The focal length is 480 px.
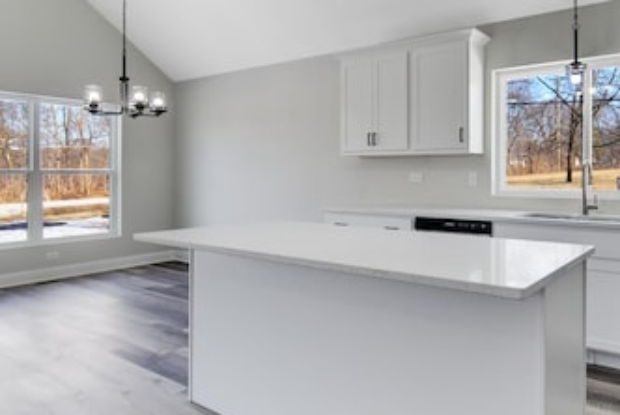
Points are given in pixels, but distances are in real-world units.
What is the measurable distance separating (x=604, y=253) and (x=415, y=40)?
2.24 m

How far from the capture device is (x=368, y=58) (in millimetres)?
4302

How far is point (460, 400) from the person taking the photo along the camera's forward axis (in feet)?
5.62

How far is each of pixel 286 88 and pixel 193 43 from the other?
134cm

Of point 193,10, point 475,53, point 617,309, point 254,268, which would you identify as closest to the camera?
point 254,268

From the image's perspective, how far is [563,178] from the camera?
3.71 meters

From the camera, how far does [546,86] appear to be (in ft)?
12.3

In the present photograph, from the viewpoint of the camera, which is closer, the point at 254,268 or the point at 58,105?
the point at 254,268

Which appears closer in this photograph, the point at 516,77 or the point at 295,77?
the point at 516,77

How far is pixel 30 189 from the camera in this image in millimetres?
5904

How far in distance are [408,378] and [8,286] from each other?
5.22 m

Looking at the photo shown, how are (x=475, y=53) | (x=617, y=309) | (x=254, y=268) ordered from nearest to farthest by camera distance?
1. (x=254, y=268)
2. (x=617, y=309)
3. (x=475, y=53)

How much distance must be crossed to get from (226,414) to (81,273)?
14.0 ft

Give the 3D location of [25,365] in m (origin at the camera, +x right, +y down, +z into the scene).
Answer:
(-1.82, 1.00, 3.44)

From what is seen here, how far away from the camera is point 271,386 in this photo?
239cm

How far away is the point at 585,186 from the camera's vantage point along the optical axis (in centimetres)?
342

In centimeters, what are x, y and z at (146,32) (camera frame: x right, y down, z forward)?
(-200, -220, 615)

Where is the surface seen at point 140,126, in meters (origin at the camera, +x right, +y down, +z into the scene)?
(-2.22, -1.12, 6.71)

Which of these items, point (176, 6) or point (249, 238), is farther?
point (176, 6)

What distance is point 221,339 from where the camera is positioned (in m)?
2.63

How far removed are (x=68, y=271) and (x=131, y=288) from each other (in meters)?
1.20

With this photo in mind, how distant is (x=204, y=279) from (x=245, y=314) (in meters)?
0.35

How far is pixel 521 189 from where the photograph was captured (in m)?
3.88
